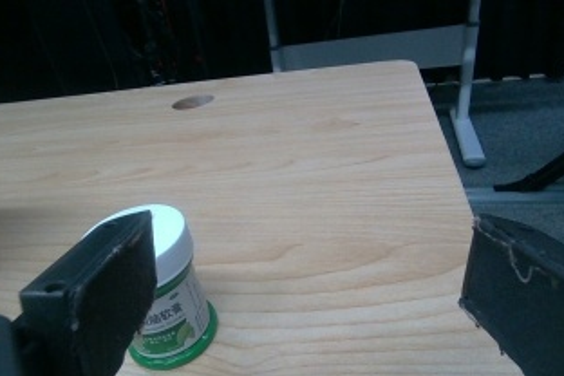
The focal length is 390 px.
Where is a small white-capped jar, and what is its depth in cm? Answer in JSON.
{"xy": [167, 302], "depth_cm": 14.4}
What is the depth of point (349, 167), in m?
0.27
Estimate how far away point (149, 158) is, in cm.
33.7
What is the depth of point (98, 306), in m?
0.07
